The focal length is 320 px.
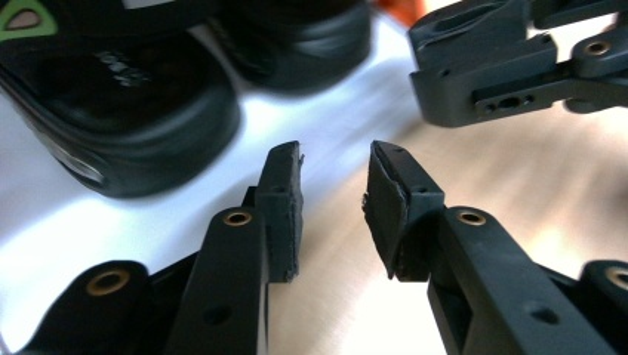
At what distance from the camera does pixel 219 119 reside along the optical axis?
0.416 feet

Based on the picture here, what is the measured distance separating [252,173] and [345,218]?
0.151 ft

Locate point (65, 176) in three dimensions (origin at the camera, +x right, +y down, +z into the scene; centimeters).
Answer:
(-9.9, 0.0, 12.7)

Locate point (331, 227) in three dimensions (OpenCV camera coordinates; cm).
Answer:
(0.7, 2.2, 14.3)

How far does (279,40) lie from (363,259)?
10.0 centimetres

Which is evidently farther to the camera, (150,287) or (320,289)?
(320,289)

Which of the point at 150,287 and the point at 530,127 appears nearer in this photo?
the point at 150,287

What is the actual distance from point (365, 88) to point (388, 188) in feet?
0.309

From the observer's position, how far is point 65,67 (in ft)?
0.372

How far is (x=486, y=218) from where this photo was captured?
74 mm

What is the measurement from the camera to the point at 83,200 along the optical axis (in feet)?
0.407

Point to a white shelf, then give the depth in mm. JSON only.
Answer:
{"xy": [45, 215], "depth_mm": 120}

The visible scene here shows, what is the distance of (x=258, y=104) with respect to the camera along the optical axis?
15.6cm

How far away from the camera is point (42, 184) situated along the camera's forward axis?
0.125m

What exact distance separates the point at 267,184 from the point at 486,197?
5.05 inches

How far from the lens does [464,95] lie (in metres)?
0.106

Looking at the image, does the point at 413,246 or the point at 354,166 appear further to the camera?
the point at 354,166

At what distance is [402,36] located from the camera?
19.1cm
